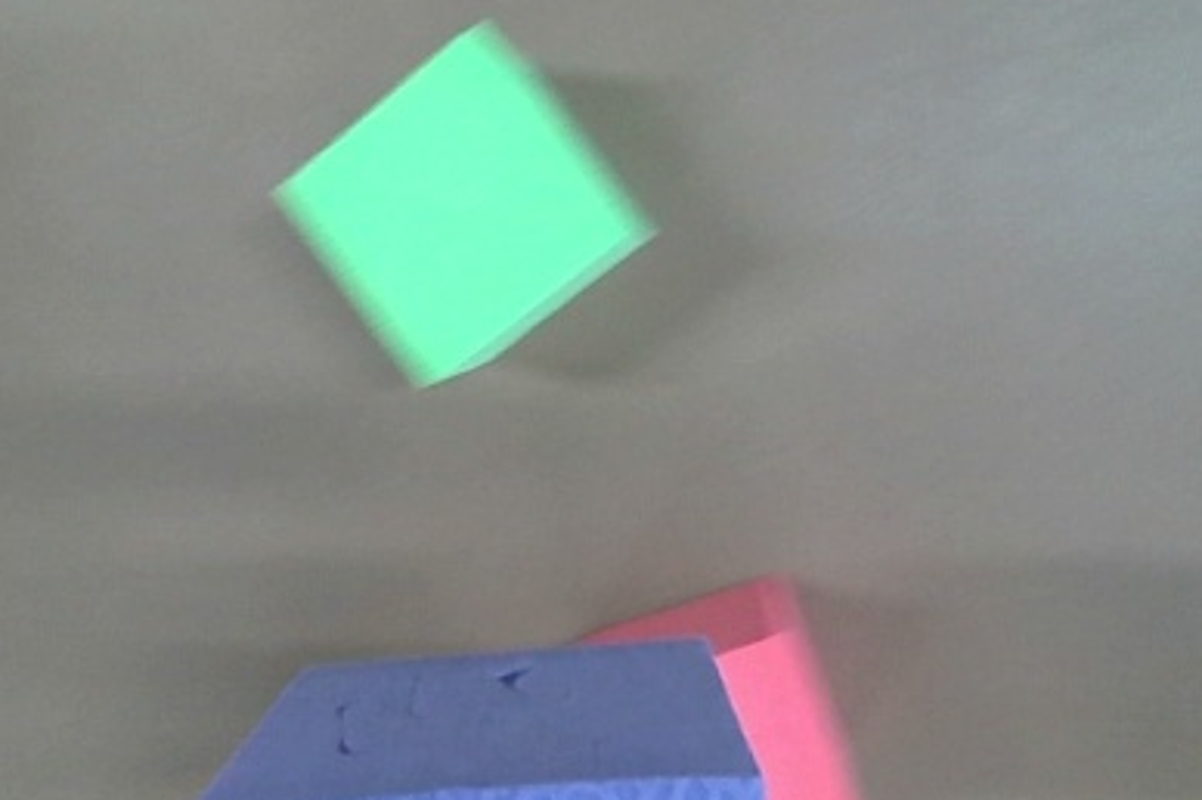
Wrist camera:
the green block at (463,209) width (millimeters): 66
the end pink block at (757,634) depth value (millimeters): 299
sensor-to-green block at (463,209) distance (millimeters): 280
